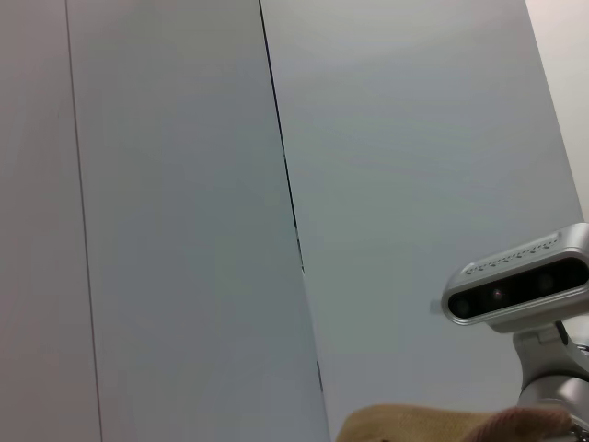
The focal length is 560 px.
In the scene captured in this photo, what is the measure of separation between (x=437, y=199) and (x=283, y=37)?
38.0 cm

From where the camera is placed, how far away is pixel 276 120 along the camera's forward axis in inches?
36.16

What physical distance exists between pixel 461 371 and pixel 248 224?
13.94 inches

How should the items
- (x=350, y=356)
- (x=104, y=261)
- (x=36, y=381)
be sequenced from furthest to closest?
1. (x=350, y=356)
2. (x=104, y=261)
3. (x=36, y=381)

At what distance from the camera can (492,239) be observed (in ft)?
2.533

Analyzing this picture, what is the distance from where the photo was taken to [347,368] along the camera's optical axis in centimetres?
83.2

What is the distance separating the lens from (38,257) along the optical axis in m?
0.502

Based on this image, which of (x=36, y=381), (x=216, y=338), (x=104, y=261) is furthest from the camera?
(x=216, y=338)

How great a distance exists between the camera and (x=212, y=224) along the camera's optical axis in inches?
28.37

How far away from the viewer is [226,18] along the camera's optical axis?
856mm

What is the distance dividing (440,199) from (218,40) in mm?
397

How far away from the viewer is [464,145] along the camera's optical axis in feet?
2.637

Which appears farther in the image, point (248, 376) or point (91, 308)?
point (248, 376)

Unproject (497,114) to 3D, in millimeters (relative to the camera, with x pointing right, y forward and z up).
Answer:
(293, 792, 153)

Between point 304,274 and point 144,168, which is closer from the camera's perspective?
point 144,168

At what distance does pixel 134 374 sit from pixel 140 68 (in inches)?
13.79

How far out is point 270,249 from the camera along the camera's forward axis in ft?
2.690

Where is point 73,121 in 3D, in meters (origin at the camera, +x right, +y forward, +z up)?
(-0.215, 0.565, 0.103)

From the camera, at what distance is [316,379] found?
846 mm

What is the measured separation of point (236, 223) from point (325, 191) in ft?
0.594

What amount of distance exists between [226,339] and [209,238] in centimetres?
12.8

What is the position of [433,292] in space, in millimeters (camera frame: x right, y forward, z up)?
(204, 795, -97)

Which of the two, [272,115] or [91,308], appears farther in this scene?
[272,115]
